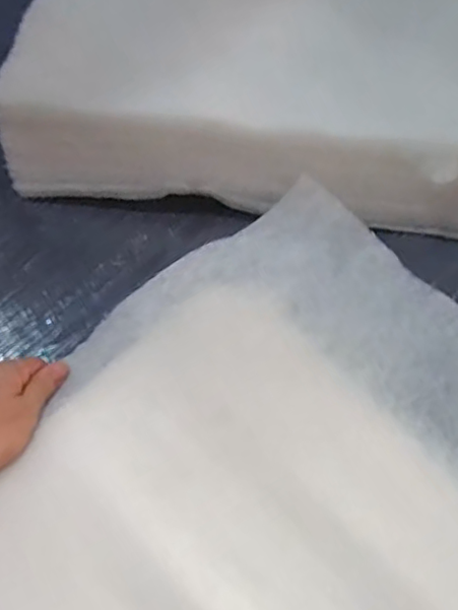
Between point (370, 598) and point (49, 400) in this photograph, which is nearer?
point (370, 598)

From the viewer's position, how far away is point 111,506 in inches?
20.88

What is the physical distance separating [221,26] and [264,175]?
0.155 m

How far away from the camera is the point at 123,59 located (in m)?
0.625

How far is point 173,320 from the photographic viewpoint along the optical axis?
58.1cm

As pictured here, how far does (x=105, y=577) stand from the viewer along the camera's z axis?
511 millimetres

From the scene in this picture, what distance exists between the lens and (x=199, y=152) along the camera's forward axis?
64.9 cm

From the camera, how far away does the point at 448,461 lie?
21.19 inches

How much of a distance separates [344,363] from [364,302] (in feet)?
0.214

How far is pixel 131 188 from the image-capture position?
0.688 m

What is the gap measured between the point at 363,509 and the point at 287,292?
0.200 metres

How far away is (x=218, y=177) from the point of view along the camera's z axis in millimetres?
667

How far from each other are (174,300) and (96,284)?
0.435 feet

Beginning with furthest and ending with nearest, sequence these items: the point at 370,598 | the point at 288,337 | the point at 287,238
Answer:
the point at 287,238
the point at 288,337
the point at 370,598

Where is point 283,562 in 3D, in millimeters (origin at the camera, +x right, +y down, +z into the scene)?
(43, 203, 513)

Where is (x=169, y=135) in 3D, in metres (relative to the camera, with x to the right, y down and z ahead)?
(-0.059, -0.169, 0.636)

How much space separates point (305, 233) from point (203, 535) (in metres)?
0.296

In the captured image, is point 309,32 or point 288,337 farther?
point 309,32

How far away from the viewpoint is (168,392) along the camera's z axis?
0.557 meters

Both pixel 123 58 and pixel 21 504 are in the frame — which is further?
pixel 123 58

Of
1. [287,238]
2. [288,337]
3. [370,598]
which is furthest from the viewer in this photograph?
[287,238]

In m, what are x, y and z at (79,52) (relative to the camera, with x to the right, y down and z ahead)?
(-0.147, -0.249, 0.627)

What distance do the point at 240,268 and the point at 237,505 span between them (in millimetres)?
216
